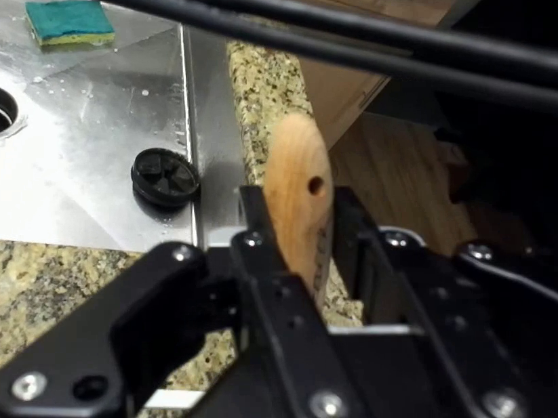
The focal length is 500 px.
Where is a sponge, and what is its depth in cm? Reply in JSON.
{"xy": [69, 20], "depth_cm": 71.4}
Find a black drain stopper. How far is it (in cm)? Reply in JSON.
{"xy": [166, 181], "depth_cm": 60.1}
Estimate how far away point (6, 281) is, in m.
0.335
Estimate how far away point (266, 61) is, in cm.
58.9
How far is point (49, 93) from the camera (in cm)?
65.7
